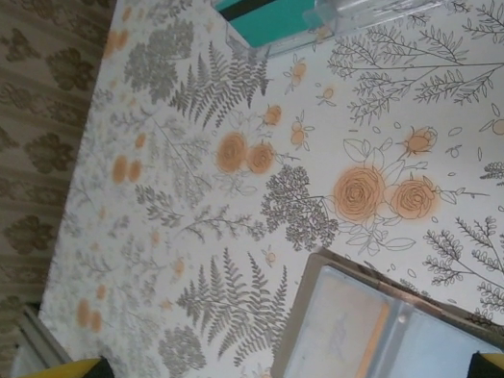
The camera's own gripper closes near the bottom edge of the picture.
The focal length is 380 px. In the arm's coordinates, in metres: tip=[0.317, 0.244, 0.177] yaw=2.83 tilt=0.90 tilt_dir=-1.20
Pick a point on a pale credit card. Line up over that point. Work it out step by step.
Pale credit card: pixel (338, 337)
Going straight down, the gripper lands at: (458, 337)
Gap right in the image ≈ -0.079 m
Gap up in the image ≈ -0.001 m
Image right, in the arm's axes = (cos(yaw), sin(yaw)) = (cos(2.83), sin(2.83)) = (-0.952, 0.307)
Image up, in the arm's axes = (-sin(yaw), cos(yaw)) = (-0.307, -0.952)
Move = gap right · image right + gap up · image up = -0.079 · (-0.952, 0.307) + (-0.001) · (-0.307, -0.952) = (0.076, -0.023) m
Goal = tip + move = (0.317, 0.244) + (0.076, -0.023) = (0.393, 0.221) m
Distance to move = √(0.076² + (-0.023)²) = 0.079 m
Lined up before the move (within 0.02 m)? 0.079 ≥ 0.02, so no
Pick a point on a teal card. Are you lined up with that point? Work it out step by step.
Teal card: pixel (265, 24)
Going straight down, the gripper lands at: (458, 337)
Gap right in the image ≈ -0.122 m
Gap up in the image ≈ 0.259 m
Image right, in the arm's axes = (cos(yaw), sin(yaw)) = (cos(2.83), sin(2.83)) = (-0.952, 0.307)
Image up, in the arm's axes = (-sin(yaw), cos(yaw)) = (-0.307, -0.952)
Move = gap right · image right + gap up · image up = -0.122 · (-0.952, 0.307) + 0.259 · (-0.307, -0.952) = (0.037, -0.284) m
Goal = tip + move = (0.317, 0.244) + (0.037, -0.284) = (0.354, -0.040) m
Distance to move = √(0.037² + (-0.284)²) = 0.286 m
Lined up (within 0.02 m)? 0.286 ≥ 0.02, so no
